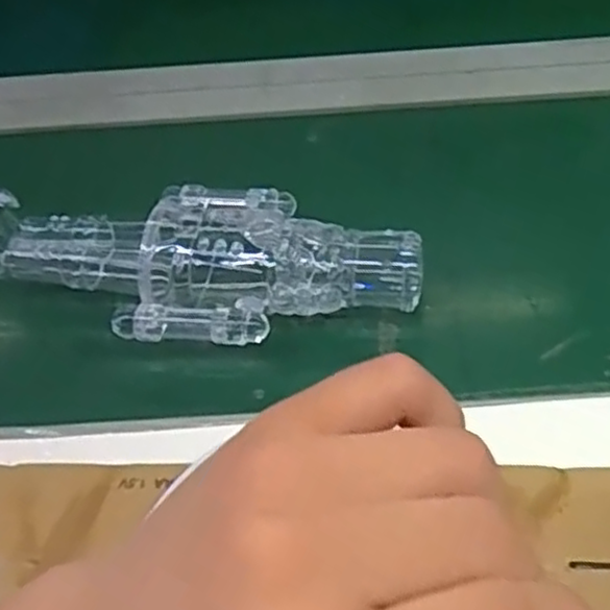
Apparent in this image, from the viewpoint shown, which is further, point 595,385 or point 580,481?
point 595,385

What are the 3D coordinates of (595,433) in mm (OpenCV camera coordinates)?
(168, 74, 418)

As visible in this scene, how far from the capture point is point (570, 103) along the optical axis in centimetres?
58.4

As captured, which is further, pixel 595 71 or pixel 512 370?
pixel 595 71

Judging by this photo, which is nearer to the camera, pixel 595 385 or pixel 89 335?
pixel 595 385

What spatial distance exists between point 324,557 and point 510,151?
1.649ft

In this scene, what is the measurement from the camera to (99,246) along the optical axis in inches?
20.43

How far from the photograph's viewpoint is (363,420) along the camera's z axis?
183mm

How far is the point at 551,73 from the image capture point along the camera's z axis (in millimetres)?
629

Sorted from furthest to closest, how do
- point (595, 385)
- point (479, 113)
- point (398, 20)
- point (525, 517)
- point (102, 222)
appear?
point (398, 20), point (479, 113), point (102, 222), point (595, 385), point (525, 517)

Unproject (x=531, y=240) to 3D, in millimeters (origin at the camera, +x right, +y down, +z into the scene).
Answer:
(188, -54, 596)

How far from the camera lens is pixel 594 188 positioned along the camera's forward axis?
0.594m

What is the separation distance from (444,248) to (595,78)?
0.215 metres

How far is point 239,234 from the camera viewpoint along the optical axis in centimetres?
48.1

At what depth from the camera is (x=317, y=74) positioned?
707 millimetres

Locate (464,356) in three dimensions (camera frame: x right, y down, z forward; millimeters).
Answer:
(104, 33, 475)

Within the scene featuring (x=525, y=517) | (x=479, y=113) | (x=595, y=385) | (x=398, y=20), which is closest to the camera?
(x=525, y=517)

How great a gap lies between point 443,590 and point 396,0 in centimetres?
96.3

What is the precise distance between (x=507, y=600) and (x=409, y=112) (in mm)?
480

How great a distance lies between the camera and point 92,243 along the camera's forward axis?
516 millimetres

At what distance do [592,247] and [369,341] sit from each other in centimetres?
23.4

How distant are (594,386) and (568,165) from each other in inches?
9.00

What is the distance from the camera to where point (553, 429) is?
1.384 ft
